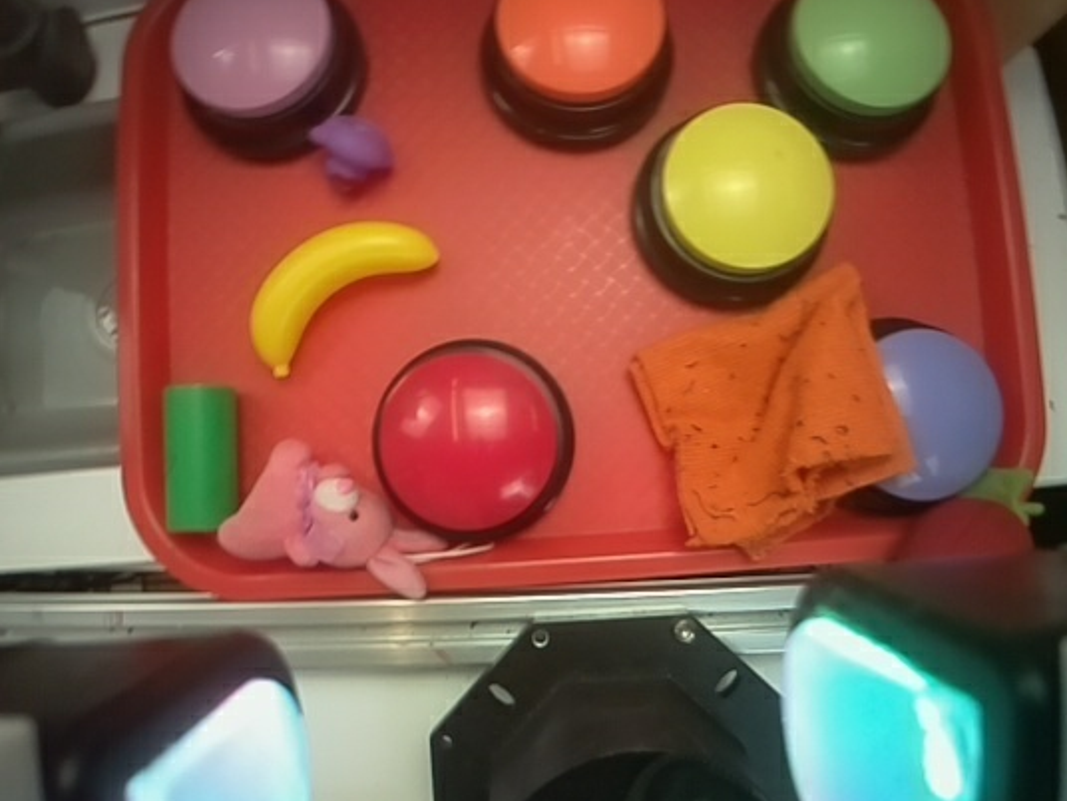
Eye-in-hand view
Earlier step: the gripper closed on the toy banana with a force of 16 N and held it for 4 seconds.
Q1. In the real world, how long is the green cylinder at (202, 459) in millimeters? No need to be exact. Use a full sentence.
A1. Measured along its longest side, the green cylinder at (202, 459) is about 60mm.

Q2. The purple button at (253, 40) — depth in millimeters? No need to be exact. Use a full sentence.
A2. From the viewpoint of this photo, the purple button at (253, 40) is 261mm away.

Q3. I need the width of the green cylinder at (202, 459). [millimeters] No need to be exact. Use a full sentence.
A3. From the image, the width of the green cylinder at (202, 459) is estimated at 28mm.

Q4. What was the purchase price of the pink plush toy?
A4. The photo cannot show its price.

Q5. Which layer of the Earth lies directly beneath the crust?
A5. The mantle.

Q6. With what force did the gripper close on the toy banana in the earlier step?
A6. 16 N.

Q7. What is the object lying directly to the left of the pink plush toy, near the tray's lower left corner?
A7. A green cylinder.

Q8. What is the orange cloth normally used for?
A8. Wiping and cleaning surfaces.

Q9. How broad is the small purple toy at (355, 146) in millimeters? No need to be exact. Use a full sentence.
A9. In reality, the small purple toy at (355, 146) is 26mm wide.

